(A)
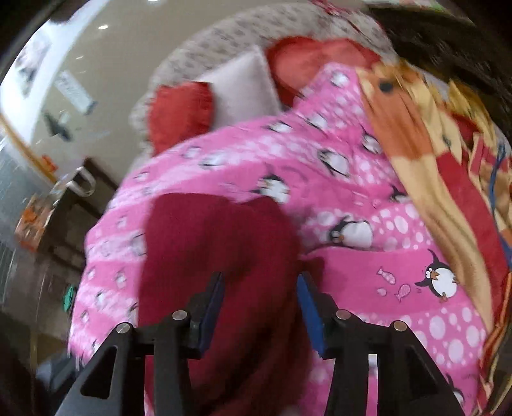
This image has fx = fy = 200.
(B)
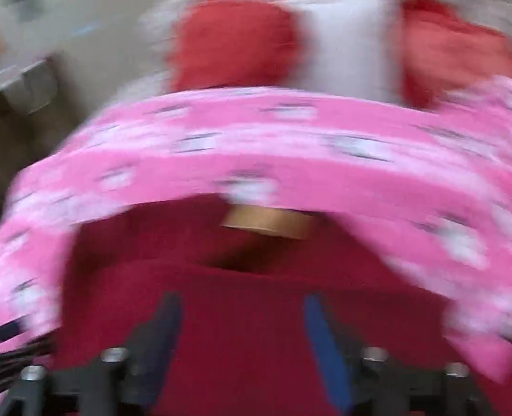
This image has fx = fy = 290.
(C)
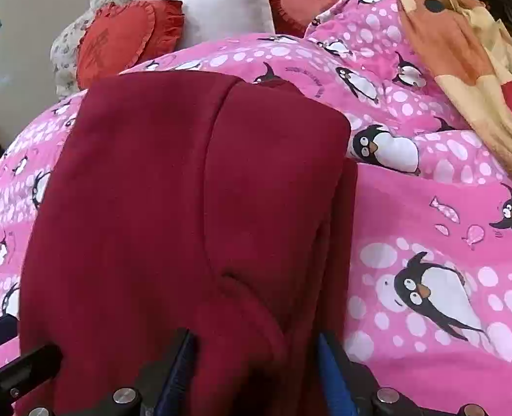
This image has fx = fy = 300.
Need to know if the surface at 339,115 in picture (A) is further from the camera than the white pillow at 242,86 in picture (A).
no
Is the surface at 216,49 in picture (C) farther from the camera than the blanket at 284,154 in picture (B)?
yes
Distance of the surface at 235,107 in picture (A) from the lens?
23.4 in
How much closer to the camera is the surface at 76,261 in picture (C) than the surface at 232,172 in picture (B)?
5.4 in
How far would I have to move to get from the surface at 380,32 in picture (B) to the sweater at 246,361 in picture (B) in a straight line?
28.8 in
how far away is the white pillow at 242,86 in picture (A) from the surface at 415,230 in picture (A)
26.7 in
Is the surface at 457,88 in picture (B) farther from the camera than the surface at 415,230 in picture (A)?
yes
